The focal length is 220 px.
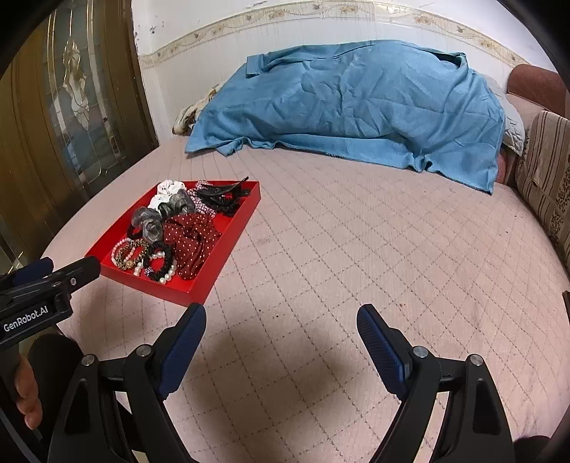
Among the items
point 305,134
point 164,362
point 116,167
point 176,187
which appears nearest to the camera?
point 164,362

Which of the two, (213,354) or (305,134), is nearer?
(213,354)

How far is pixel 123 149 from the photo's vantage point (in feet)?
2.871

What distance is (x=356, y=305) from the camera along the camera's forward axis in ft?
0.702

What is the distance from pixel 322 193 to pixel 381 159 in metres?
0.235

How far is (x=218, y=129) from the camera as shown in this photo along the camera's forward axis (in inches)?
23.76

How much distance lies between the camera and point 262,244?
11.58 inches

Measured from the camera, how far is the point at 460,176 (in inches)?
15.83

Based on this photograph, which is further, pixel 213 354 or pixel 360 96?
pixel 360 96

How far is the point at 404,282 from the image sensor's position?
0.228 meters

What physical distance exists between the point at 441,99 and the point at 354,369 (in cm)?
61.3

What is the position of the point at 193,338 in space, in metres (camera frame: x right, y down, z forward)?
(-0.041, 0.043, 0.090)

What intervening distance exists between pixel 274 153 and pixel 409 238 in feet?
1.354

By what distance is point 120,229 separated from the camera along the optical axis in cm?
31.9

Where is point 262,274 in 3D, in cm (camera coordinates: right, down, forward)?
(-2.2, 3.3, 25.6)

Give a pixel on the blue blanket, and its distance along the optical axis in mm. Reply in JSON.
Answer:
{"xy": [356, 106], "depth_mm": 450}

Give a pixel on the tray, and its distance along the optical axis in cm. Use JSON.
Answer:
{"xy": [228, 234], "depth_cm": 27.1}

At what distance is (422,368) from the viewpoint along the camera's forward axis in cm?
5.8

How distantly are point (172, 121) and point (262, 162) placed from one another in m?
0.983
